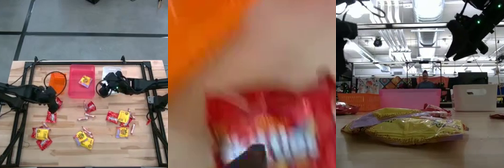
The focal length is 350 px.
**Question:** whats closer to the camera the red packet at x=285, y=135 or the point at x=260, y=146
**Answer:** the point at x=260, y=146

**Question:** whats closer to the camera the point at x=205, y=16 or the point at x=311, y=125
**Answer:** the point at x=311, y=125

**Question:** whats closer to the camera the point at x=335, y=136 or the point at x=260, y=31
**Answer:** the point at x=335, y=136

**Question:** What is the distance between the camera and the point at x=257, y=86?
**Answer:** 0.220 m

